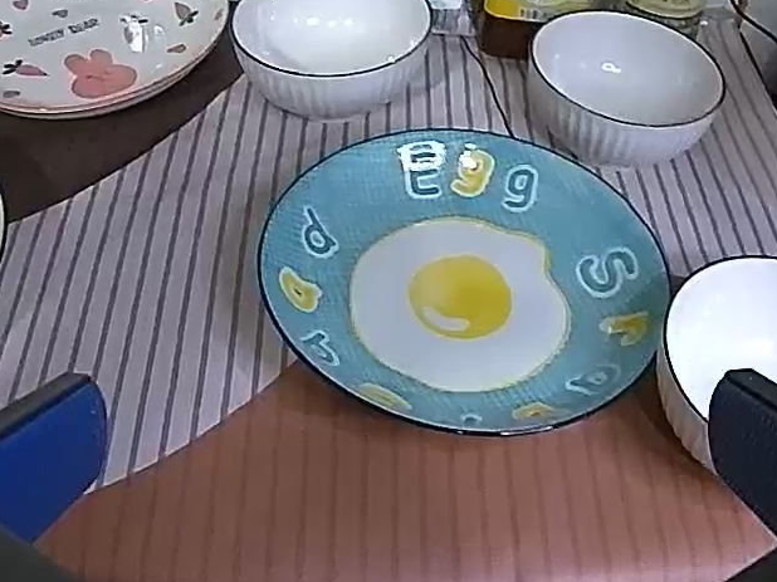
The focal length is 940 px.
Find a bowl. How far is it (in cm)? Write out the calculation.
Position in the image: (332, 39)
Opposite edges: (234, 41), (426, 41)
Span in the image = 426 - 234 = 192 px
Physical span ≈ 11.6 cm
Distance from the camera = focal length * physical span / span in the image = 940 * 11.6 / 192 = 56.8 cm
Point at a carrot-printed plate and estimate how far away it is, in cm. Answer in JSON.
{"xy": [88, 28], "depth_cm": 61.6}
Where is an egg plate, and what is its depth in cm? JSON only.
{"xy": [465, 283], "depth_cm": 46.5}
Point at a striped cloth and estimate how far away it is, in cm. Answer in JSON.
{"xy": [130, 283], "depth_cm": 45.9}
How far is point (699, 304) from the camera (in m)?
0.409
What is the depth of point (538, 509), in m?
0.379
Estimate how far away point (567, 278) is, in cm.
47.4
